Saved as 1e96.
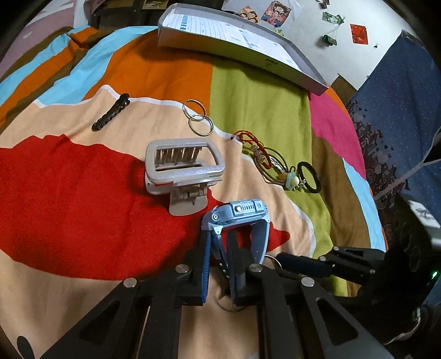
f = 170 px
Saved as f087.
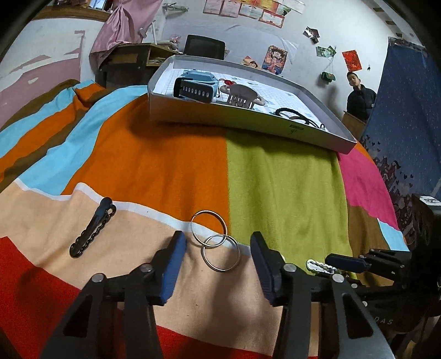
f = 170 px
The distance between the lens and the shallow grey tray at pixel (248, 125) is 0.189 metres.
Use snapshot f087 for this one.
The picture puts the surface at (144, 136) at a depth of 0.171 metres.
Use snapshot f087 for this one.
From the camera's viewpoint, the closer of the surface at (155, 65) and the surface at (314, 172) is the surface at (314, 172).
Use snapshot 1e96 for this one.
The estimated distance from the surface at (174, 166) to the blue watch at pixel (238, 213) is 0.067 metres.
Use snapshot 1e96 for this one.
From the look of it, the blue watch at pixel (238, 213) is 0.119 metres from the camera.
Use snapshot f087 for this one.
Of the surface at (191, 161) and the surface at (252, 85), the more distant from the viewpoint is the surface at (252, 85).
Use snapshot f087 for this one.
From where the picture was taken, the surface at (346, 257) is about 0.131 metres away.
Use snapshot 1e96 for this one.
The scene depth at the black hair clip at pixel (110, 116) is 0.139 metres.
